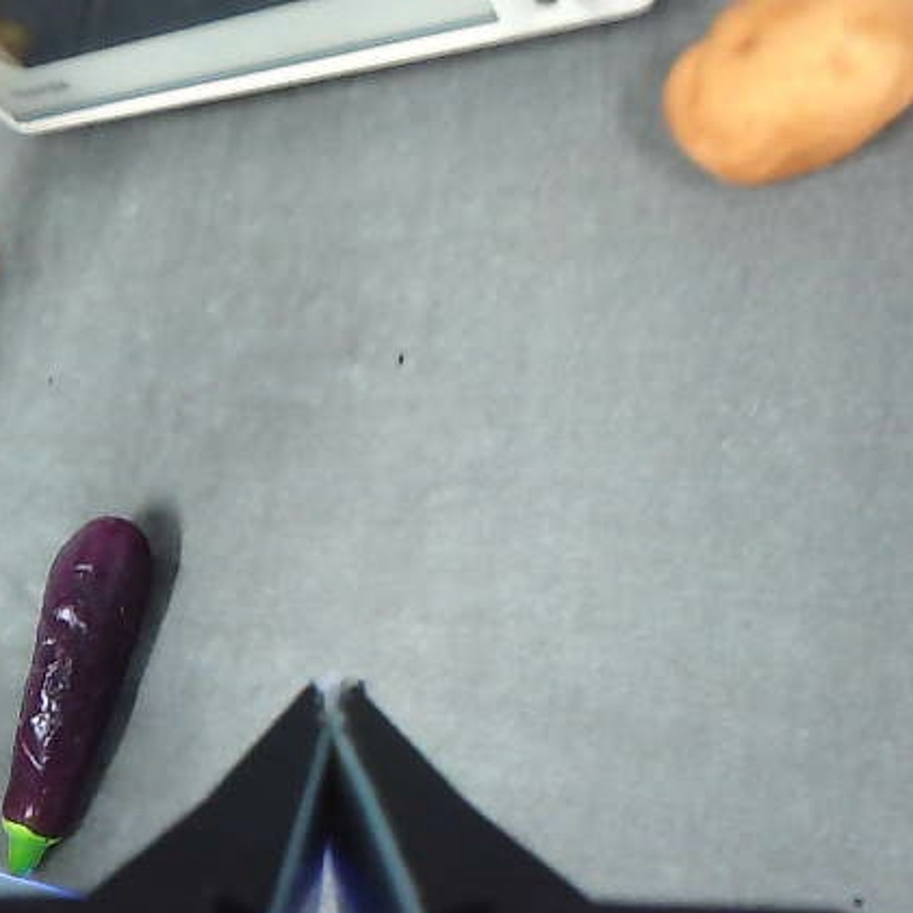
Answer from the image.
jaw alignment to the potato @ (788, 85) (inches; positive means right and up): [6.0, 3.5]
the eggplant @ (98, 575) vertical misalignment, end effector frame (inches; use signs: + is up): -4.5
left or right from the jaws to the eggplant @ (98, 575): left
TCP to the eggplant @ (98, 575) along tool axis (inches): 11.4
